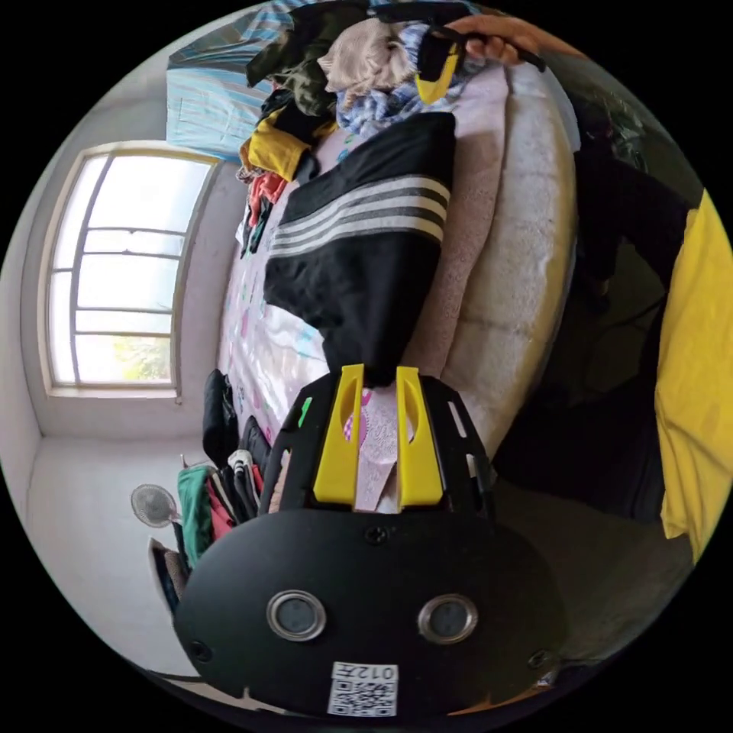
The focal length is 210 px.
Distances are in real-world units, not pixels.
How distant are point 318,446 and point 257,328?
633 mm

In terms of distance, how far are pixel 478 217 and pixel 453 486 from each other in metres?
0.192

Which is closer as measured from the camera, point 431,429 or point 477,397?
point 431,429

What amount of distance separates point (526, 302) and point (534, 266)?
0.095 ft

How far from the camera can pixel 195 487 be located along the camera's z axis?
0.320 m

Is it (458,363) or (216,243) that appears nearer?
(458,363)

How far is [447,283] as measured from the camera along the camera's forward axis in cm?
16.2

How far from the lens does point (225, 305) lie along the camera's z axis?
4.574ft

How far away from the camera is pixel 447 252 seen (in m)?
0.160

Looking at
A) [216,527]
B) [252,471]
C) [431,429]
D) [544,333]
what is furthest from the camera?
[252,471]

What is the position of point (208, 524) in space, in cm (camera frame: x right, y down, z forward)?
(-30.8, 28.4, 27.1)

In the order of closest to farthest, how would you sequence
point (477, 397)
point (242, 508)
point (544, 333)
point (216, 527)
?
1. point (544, 333)
2. point (477, 397)
3. point (216, 527)
4. point (242, 508)

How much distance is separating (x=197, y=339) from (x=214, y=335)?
16.9 cm

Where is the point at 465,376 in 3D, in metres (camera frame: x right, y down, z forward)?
(0.074, 0.002, 0.160)

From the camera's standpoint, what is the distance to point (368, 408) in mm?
233

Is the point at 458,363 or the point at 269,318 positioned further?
the point at 269,318

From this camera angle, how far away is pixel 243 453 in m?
0.523

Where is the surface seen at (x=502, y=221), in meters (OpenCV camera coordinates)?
(0.103, -0.119, 0.125)

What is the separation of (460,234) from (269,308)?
498mm

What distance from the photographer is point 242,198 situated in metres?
1.179

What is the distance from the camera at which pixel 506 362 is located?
13.8cm

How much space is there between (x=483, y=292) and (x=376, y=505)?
244 millimetres

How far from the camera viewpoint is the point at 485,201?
0.129m
